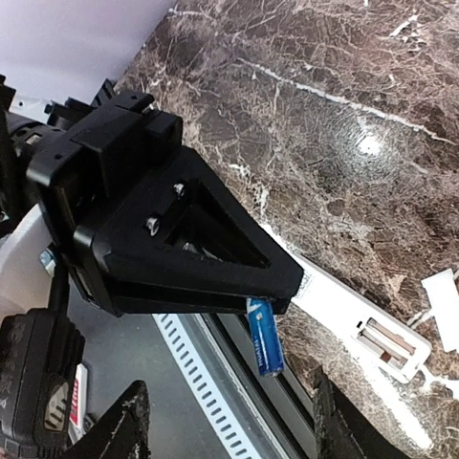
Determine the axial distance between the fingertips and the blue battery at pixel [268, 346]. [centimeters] about 2.5 cm
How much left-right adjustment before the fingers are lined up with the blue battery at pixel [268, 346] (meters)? right: 0.014 m
